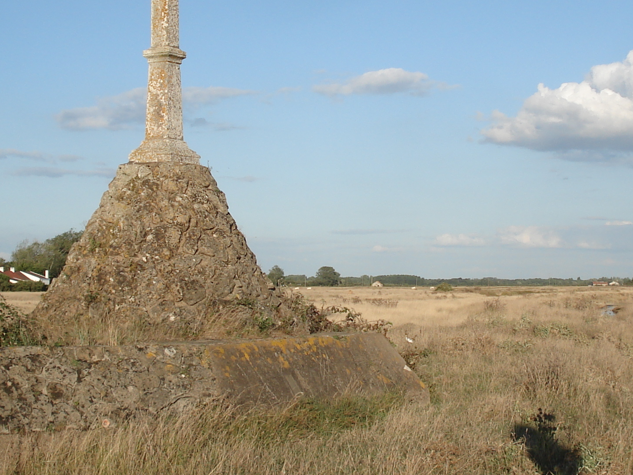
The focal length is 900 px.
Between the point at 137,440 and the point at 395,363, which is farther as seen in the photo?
the point at 395,363

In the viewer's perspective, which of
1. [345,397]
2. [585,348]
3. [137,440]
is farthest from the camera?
[585,348]

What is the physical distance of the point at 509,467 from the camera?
303 inches

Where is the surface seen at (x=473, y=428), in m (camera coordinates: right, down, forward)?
(1.54, 1.86, 8.78)

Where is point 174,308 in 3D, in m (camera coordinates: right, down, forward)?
(-1.45, 0.73, 9.49)

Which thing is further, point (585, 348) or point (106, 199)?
point (585, 348)

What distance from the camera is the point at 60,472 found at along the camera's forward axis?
680cm

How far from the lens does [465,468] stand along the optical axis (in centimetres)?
756

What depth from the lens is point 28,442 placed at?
6971 mm

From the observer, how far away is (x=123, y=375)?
7.66m

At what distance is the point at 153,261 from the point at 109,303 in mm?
615

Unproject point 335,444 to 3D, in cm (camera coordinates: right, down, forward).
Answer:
(17, 179, 791)

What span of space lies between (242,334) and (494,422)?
2.77m

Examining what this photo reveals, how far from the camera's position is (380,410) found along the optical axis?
30.1 feet

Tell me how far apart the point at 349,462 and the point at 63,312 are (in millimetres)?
3670

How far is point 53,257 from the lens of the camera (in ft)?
134

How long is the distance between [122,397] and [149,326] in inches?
71.8

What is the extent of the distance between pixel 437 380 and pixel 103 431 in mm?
5614

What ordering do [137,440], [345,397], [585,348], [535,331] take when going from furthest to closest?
[535,331] > [585,348] > [345,397] > [137,440]

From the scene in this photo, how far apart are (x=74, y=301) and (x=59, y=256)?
3087 centimetres

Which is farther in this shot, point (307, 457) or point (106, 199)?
point (106, 199)

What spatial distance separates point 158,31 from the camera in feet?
33.4

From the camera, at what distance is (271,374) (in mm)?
8559
